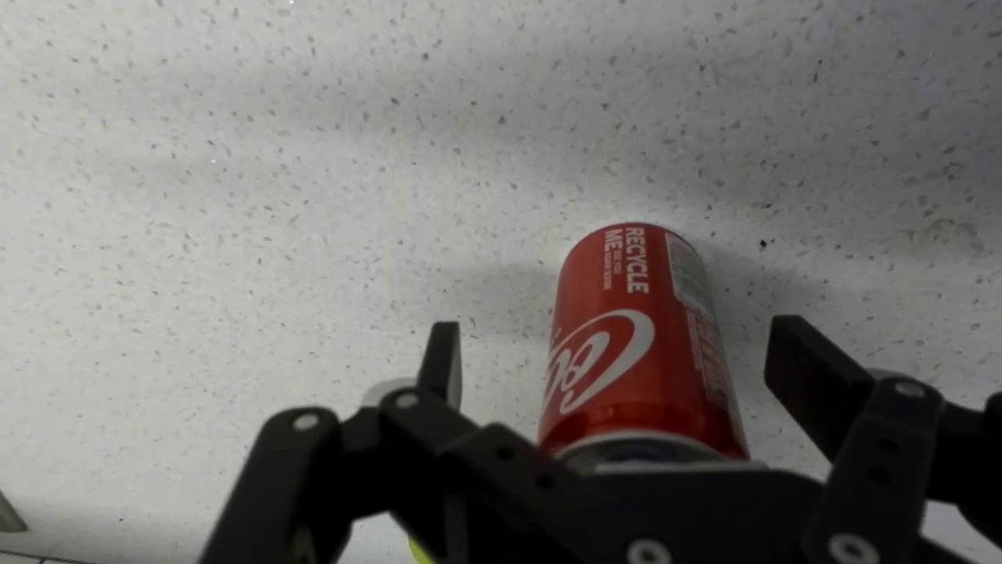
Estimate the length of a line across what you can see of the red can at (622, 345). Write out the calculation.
True span: about 5.0 cm
Edge pixels: (550, 351), (719, 338)
Span in the image = sqrt((719 - 550)^2 + (351 - 338)^2) = 169 px
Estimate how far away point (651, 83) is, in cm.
18.8
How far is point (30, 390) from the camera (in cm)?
33.1
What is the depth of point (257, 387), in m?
0.30
